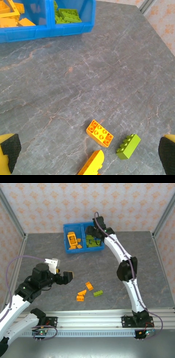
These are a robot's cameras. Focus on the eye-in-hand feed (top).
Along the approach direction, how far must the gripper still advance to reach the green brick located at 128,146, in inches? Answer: 6.8 inches ahead.
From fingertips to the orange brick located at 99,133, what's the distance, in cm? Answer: 25.1 centimeters away.
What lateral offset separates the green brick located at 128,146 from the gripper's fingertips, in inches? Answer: Just about 3.5 inches right.
